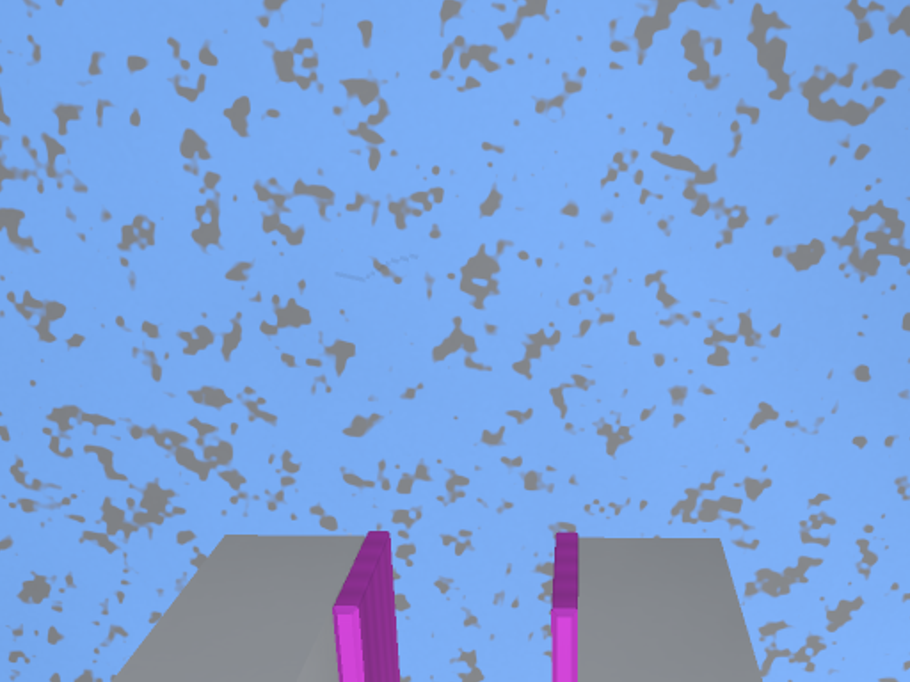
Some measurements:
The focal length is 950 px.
The gap between the jaw tips and the surface at (x=427, y=43) is about 2in.
In my own camera frame, to point at the surface at (x=850, y=176) I have to go up.
From the viewpoint of this photo, the surface at (x=850, y=176) is 4in away.
